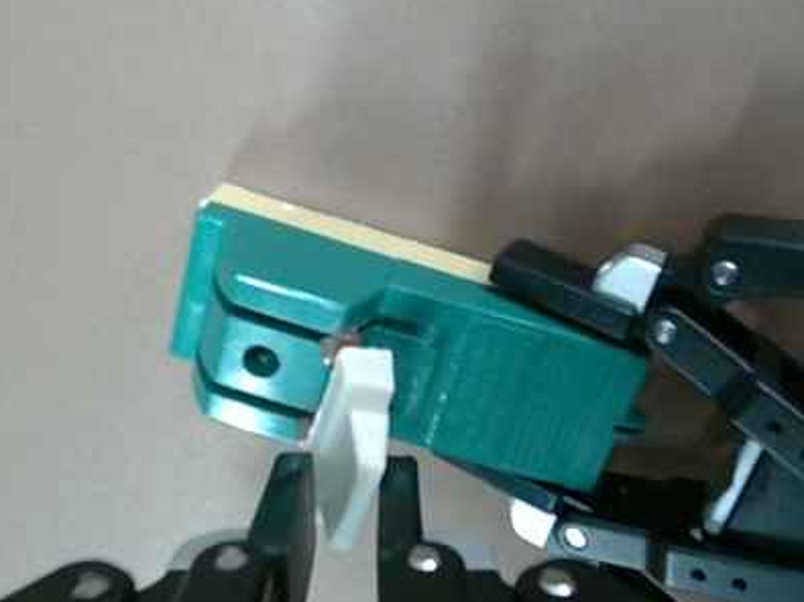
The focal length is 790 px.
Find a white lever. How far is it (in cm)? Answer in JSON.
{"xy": [351, 444], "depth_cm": 15.3}
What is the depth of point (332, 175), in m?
0.214
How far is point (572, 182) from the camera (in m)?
0.206
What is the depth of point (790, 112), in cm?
19.4
